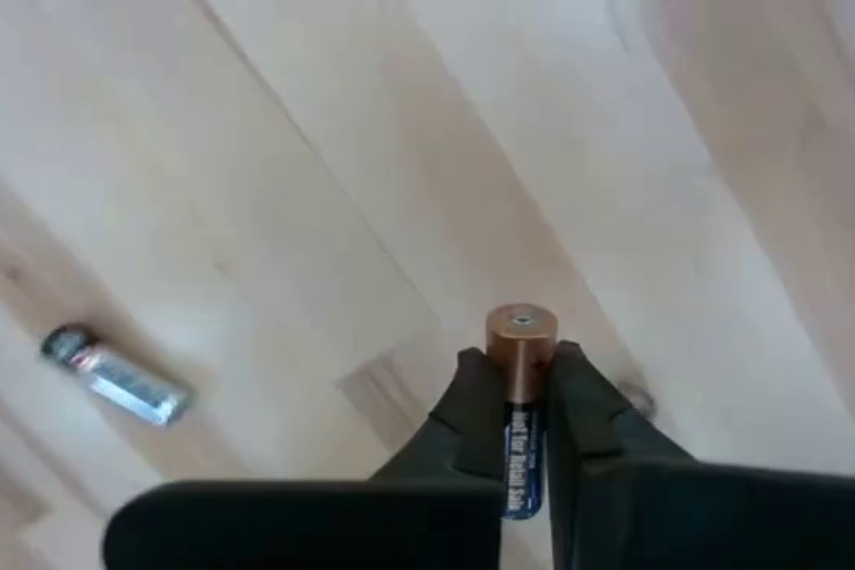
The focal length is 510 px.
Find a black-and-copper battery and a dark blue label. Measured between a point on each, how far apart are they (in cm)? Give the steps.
Black-and-copper battery: at (520, 323), depth: about 9.9 cm
Dark blue label: at (523, 425), depth: about 8.0 cm
Gap across the image: about 1.5 cm
Depth gap = 9.9 - 8.0 = 1.9 cm
Distance = sqrt(gap across the image^2 + depth gap^2) = sqrt(1.5^2 + 1.9^2) = 2.4 cm
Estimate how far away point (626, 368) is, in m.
0.152
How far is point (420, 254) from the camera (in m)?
0.149
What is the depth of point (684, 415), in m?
0.155
